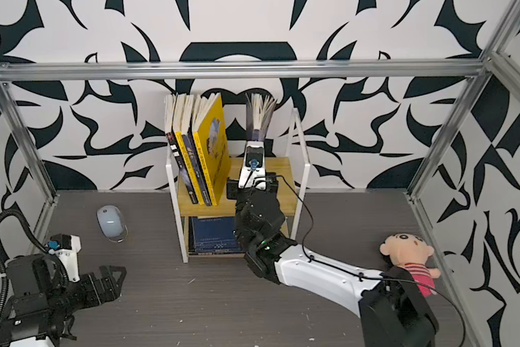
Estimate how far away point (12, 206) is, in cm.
108.2
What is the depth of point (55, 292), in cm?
67.2
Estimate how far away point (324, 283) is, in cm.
60.4
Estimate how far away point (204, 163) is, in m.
0.826
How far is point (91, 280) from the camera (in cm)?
70.4
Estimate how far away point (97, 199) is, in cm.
126.9
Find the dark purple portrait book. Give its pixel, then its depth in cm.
(188, 136), 77.4 cm
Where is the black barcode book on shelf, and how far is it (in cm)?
(173, 140), 78.2 cm
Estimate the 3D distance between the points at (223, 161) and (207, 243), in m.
0.220
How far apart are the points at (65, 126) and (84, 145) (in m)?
0.077
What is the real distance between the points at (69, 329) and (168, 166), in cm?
36.8
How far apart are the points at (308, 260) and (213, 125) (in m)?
0.383
